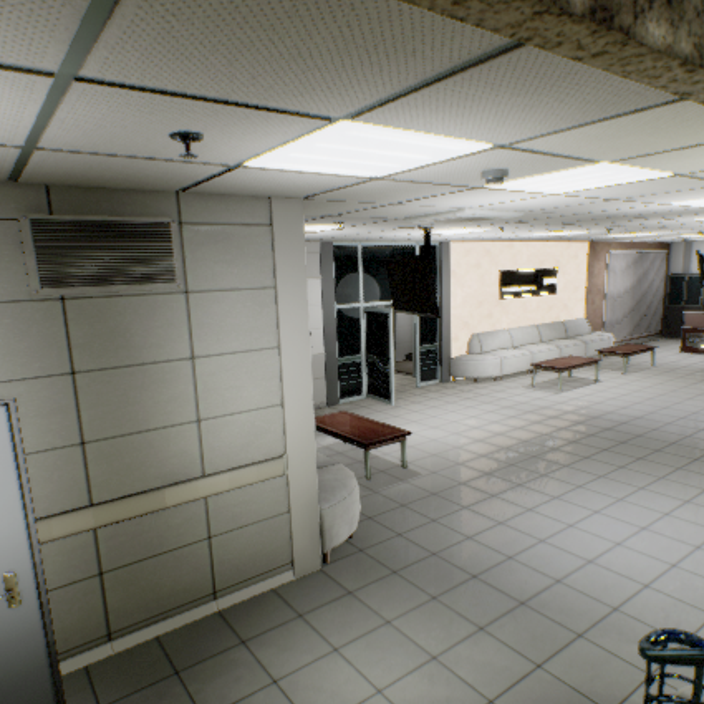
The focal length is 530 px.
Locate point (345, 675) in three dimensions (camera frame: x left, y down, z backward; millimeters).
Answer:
(47, 2214, -3503)

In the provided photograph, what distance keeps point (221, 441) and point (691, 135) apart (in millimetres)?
3559

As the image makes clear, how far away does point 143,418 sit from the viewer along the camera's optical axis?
378cm

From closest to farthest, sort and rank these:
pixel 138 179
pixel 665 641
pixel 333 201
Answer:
pixel 665 641 < pixel 138 179 < pixel 333 201

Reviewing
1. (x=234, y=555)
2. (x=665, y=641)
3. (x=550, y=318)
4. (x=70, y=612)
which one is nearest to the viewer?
(x=665, y=641)

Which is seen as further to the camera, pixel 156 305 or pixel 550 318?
pixel 550 318

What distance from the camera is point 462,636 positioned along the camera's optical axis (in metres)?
3.85

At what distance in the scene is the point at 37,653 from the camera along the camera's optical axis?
10.0 ft

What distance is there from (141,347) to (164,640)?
7.34 ft

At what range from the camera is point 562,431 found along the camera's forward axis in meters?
8.70

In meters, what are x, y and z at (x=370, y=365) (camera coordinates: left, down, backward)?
(-0.38, 0.32, -11.33)

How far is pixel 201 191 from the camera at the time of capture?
3.78 meters

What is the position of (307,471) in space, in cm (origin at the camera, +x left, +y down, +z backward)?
(40, 107, -464)

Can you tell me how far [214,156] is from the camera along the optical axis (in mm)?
2725

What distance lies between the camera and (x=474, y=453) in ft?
25.6

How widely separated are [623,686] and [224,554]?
2995mm

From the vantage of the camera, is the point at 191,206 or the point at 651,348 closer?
the point at 191,206

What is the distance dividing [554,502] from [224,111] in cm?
559

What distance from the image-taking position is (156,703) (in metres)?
3.30

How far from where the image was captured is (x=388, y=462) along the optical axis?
7.52m

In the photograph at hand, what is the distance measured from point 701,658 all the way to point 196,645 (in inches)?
128

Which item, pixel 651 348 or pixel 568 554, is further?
pixel 651 348

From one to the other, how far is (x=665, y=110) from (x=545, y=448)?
640 cm
